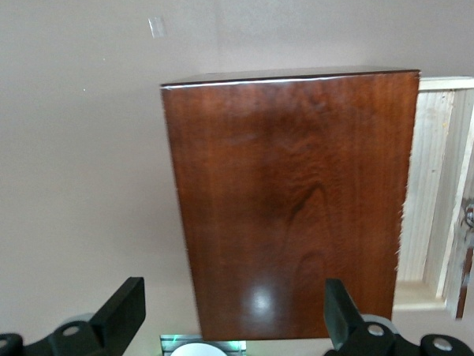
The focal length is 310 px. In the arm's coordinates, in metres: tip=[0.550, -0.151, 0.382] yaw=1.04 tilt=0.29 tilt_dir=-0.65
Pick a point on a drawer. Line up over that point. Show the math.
Drawer: at (442, 182)
Spot straight below the gripper: (250, 167)
Offset right in the image ≈ 0.260 m
Offset up in the image ≈ -0.055 m
Image right, in the arm's axes = (cos(yaw), sin(yaw)) = (cos(1.04), sin(1.04)) = (0.506, 0.862)
Image up, in the arm's axes = (-sin(yaw), cos(yaw)) = (-0.862, 0.506)
Move = offset right × image right + offset up × image up = 0.260 × (0.506, 0.862) + (-0.055) × (-0.862, 0.506) = (0.179, 0.196) m
Target = tip + move = (0.550, -0.151) + (0.179, 0.196) = (0.729, 0.045) m
Length of the move = √(0.179² + 0.196²) = 0.265 m
Lined up before moving (within 0.02 m)? 0.265 ≥ 0.02, so no
